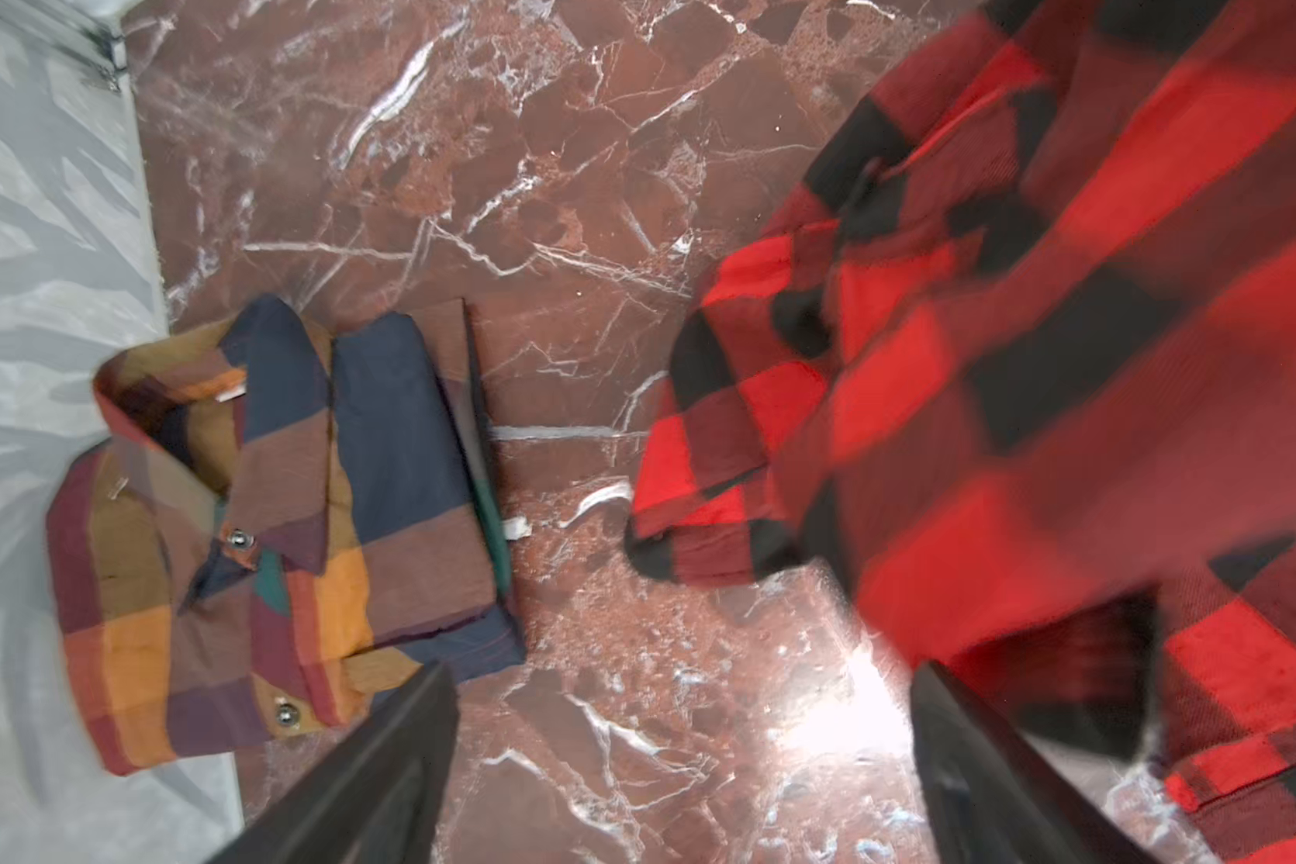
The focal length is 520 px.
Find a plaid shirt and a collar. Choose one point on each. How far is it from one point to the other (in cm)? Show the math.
Plaid shirt: pixel (278, 555), depth ~ 29.9 cm
Collar: pixel (263, 351), depth ~ 29.7 cm
Gap across the image ~ 10.9 cm
Depth gap = 29.9 - 29.7 = 0.2 cm
Straight-line distance = sqrt(gap across the image**2 + depth gap**2) = sqrt(10.9**2 + 0.2**2) = 10.9 cm
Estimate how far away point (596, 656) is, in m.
0.28
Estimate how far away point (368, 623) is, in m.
0.28
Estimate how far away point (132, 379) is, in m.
0.33
